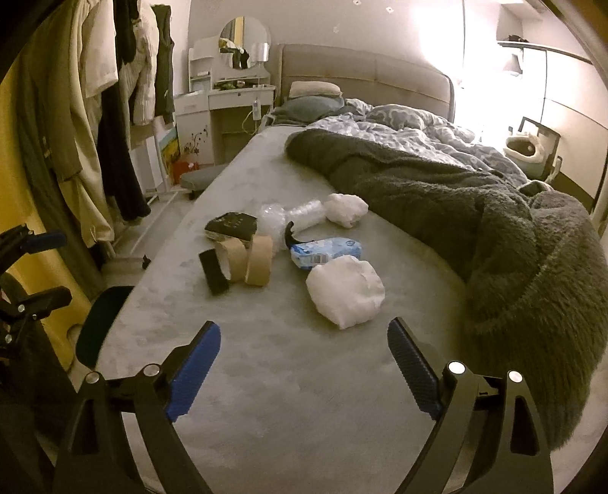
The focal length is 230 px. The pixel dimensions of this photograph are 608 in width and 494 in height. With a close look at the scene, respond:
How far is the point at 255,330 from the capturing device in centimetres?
20.6

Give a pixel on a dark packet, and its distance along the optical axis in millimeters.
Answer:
(231, 226), 299 millimeters

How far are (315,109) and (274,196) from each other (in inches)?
37.88

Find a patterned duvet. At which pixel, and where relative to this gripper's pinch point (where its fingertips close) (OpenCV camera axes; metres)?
(410, 131), offset (0.542, -0.664, 0.838)

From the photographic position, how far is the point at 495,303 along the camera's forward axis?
139 mm

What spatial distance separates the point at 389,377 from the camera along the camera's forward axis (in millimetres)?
170

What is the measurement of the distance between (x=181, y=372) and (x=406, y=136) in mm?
1143

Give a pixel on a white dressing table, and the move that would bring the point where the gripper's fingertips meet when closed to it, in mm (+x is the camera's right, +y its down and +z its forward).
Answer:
[224, 106], offset (-564, -1107, 1231)

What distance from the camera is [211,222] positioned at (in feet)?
0.998

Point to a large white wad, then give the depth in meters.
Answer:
(345, 291), 0.208 meters

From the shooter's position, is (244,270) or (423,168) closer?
(244,270)

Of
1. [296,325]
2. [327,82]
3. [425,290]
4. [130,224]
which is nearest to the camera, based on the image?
[296,325]

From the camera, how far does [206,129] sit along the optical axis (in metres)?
1.451

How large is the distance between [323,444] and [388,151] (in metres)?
0.495

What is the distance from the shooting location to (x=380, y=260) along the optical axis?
0.946 feet

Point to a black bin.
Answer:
[101, 323]

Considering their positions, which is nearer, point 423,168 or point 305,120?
point 423,168

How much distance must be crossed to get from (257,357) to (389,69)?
2031mm

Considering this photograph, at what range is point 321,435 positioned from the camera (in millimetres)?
134

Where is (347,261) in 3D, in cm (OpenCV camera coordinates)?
(4.4, 0.5, 22.7)

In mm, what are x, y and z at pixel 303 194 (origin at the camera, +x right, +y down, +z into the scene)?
(0, -116, 430)

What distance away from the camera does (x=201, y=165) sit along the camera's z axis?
5.308 ft

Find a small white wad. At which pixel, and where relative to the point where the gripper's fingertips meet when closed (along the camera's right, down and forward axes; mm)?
(347, 209), offset (61, -102, 192)
